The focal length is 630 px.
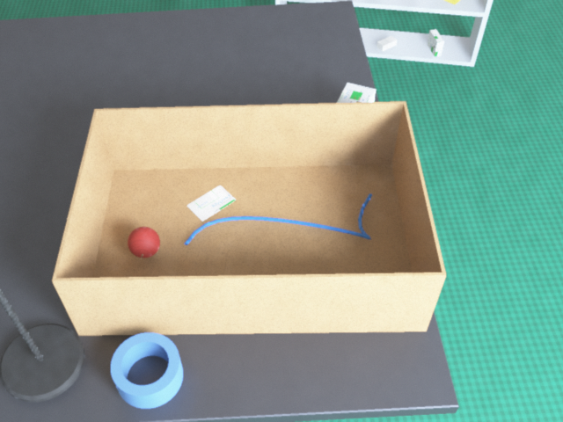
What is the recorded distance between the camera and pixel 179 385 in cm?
102.5

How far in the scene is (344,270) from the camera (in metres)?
1.174

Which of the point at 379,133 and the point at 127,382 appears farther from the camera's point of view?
the point at 379,133

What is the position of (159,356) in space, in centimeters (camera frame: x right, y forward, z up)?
(-20.6, 106.1, -24.6)

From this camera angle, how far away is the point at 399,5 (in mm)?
2470

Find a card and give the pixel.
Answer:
(211, 203)

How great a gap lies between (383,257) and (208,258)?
32.9 cm

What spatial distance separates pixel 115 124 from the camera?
1239 mm

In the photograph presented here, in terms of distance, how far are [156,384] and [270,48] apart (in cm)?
95.2

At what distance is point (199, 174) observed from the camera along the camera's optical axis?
1330 millimetres

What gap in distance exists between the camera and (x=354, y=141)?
1294 millimetres

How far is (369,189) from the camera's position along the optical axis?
4.277 feet

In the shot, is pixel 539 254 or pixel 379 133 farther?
pixel 539 254

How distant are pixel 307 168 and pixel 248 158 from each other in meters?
0.126

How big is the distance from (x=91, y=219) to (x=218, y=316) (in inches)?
12.42

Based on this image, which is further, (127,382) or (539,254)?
(539,254)

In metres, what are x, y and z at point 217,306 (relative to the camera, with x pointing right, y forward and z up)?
(-0.103, 1.022, -0.155)

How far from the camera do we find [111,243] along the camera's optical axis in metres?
1.211
